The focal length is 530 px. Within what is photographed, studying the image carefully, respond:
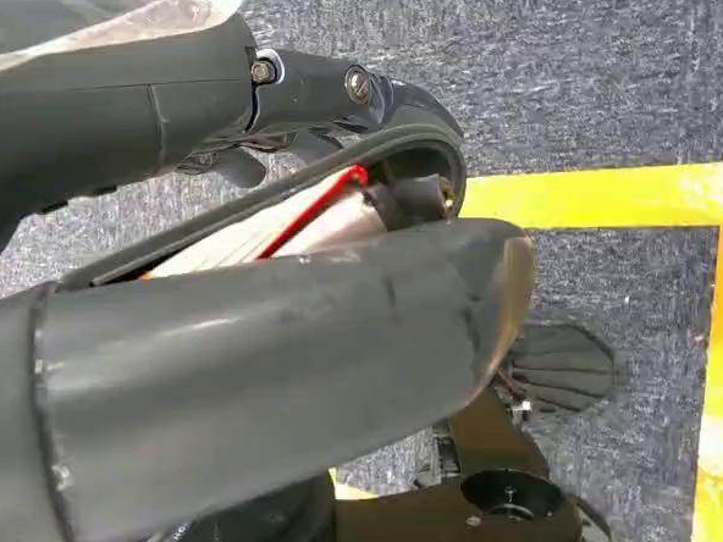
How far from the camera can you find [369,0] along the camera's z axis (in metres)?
0.673

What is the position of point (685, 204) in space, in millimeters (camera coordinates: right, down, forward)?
(319, -66, 533)

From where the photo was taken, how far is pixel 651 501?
0.574 m

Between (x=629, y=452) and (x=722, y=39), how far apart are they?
1.384ft

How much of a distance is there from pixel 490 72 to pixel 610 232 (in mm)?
224

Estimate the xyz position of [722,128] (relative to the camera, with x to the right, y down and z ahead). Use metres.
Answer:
(0.341, -0.135, 0.515)

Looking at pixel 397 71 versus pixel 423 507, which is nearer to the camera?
pixel 423 507

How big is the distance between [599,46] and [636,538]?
1.736 feet

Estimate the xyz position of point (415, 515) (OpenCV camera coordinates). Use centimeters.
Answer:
(2.4, 10.9, 23.3)

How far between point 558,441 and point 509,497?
1.245 feet

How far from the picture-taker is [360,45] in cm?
68.4

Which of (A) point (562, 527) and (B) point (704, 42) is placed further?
(B) point (704, 42)

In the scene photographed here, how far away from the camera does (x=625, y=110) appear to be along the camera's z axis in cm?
55.0

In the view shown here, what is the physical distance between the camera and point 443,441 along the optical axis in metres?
0.351

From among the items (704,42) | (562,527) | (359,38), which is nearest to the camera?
(562,527)

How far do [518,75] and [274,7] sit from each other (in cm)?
37.0

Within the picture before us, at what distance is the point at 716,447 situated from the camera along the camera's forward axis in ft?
1.777

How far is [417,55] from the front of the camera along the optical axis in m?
0.650

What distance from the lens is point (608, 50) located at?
0.552 metres

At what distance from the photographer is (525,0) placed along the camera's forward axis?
1.921 ft

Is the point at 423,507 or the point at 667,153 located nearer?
the point at 423,507

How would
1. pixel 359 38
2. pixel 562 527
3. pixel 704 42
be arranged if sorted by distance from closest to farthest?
pixel 562 527 < pixel 704 42 < pixel 359 38

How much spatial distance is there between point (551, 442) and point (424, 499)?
16.70 inches
